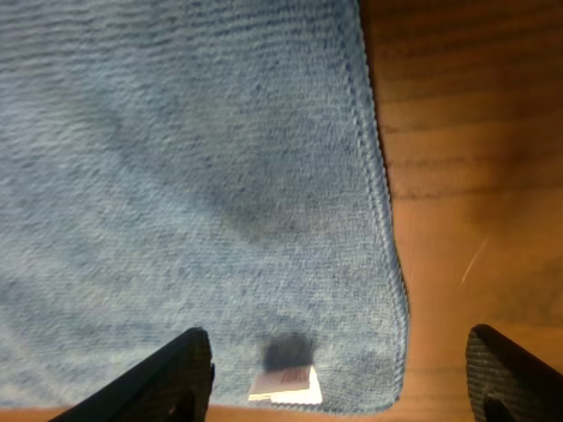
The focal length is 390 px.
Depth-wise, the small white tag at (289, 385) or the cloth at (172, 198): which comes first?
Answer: The cloth.
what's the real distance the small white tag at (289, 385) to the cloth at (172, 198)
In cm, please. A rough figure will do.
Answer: Roughly 8 cm.
